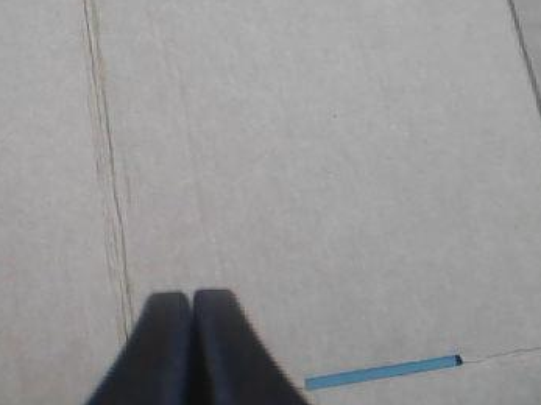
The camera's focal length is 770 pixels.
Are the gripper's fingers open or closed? The gripper's fingers look closed, with their tips together.
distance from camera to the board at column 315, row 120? The board at column 315, row 120 sits about 30.1 centimetres away.
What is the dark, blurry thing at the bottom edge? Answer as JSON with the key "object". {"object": "gripper fingers"}
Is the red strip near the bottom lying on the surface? The strip near the bottom is blue, not red, and it appears to be lying on the surface.
